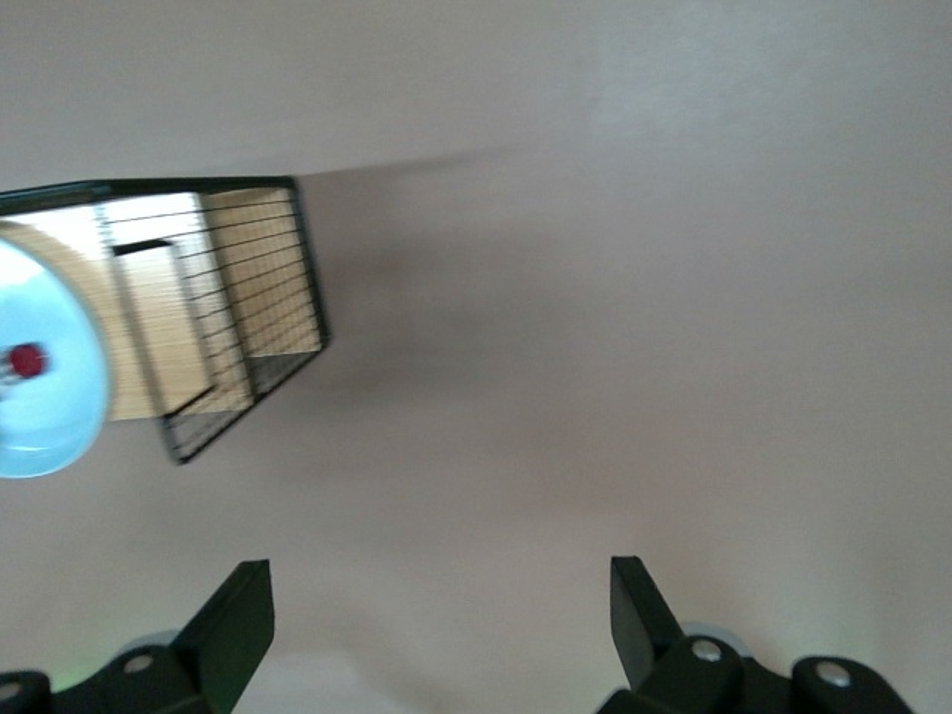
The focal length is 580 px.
[request] For a student exercise: find the displacement, in the gripper frame, from the fingertips to the red button.
[reply] left 31.1 cm / up 3.0 cm / forward 25.3 cm
